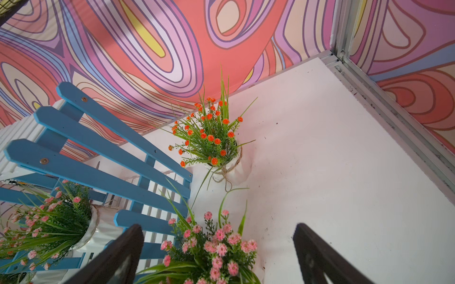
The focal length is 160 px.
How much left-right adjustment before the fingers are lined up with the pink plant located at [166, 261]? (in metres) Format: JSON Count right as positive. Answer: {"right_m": -0.064}
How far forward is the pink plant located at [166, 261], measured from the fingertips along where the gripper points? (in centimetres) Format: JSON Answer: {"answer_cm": 4.7}
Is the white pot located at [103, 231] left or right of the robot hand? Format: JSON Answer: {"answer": "left"}
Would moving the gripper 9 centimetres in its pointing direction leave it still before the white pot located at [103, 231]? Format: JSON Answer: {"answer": true}
